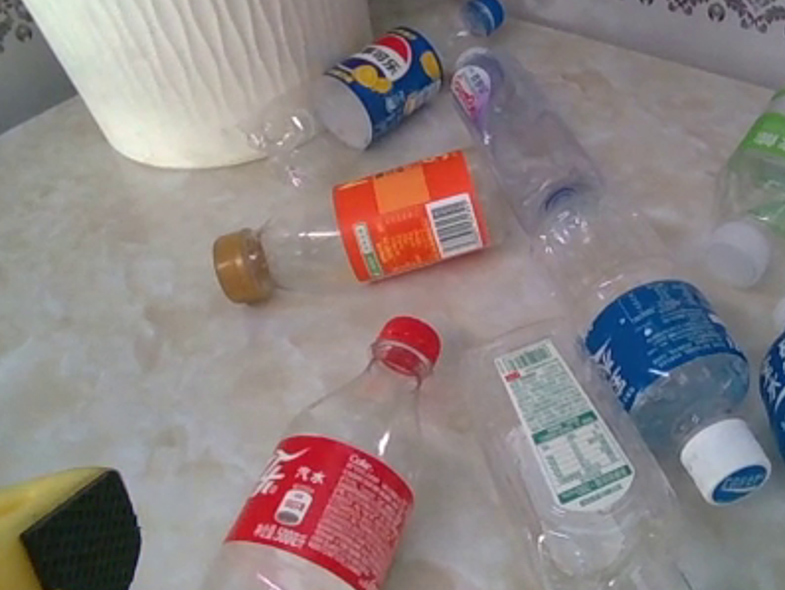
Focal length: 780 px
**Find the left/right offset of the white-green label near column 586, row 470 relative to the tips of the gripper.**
Right: 28 millimetres.

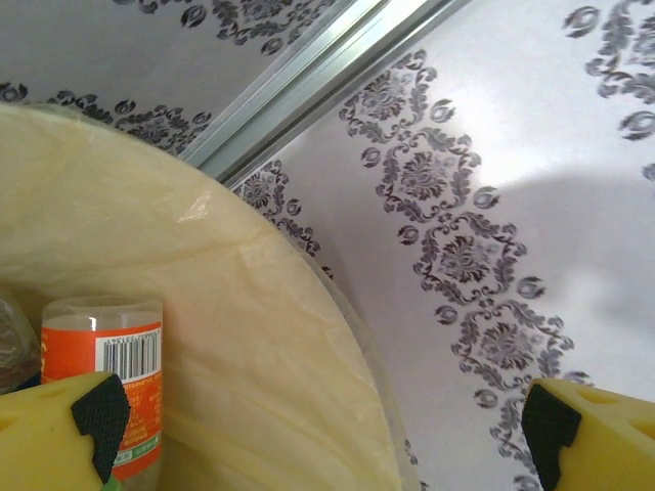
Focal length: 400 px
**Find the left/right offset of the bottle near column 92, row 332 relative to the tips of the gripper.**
Left: 112 millimetres.

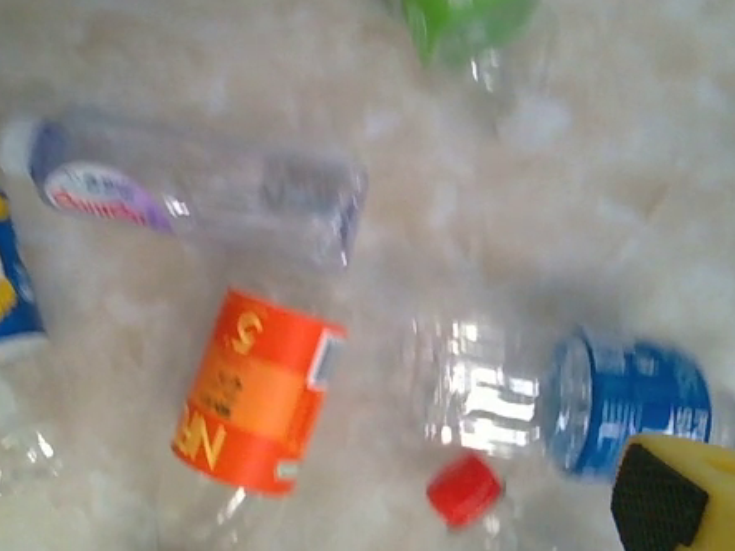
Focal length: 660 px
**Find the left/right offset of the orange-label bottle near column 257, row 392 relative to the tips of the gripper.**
Left: 13 millimetres.

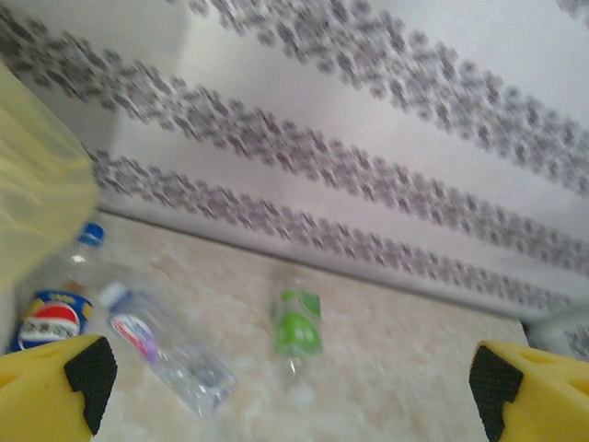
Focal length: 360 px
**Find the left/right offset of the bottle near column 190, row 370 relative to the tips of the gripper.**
Left: 120 millimetres.

